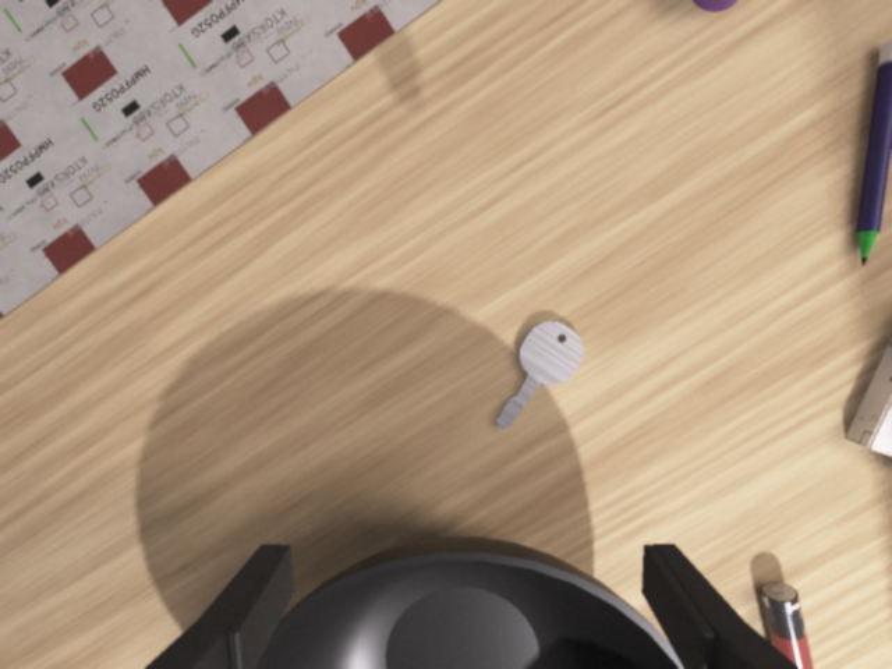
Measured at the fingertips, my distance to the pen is 23.5 cm.
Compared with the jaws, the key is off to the right.
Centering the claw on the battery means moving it 14.7 cm to the right and 8.3 cm down.
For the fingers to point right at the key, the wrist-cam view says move up.
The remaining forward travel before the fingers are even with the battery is 8.5 cm.
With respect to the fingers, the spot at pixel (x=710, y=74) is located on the right.
